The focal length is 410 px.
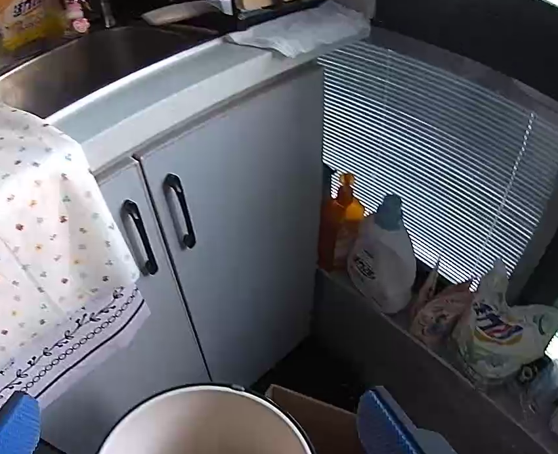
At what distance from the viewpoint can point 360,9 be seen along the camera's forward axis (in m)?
0.582

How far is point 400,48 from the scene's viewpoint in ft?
2.041

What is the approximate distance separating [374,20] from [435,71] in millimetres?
128

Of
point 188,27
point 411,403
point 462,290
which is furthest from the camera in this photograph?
point 411,403

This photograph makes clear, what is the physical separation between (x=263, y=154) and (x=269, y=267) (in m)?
0.247

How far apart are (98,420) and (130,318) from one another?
0.256 m

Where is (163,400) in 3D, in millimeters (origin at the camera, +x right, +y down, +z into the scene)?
(-121, 186, 393)

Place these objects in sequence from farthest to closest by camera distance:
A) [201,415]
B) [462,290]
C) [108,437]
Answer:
[462,290] → [201,415] → [108,437]

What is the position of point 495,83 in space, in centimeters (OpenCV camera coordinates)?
(34.5, -22.6, 53.8)

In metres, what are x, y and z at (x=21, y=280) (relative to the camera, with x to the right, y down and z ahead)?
(-0.250, 0.048, 0.336)

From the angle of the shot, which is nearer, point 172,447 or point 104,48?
point 172,447

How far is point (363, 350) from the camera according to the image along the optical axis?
961 millimetres

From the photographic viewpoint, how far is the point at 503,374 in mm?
660

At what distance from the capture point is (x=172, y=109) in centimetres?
40.8

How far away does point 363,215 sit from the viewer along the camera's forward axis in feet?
2.727

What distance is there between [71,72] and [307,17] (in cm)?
44.7

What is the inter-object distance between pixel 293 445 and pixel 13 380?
0.338m

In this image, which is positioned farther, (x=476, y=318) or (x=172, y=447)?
(x=476, y=318)

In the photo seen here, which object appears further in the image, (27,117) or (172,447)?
(172,447)

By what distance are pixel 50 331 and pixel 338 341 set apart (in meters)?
0.777

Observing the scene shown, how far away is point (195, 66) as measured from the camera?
17.89 inches

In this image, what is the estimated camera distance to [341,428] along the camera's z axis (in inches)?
26.24

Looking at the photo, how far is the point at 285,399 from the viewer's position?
0.666 m
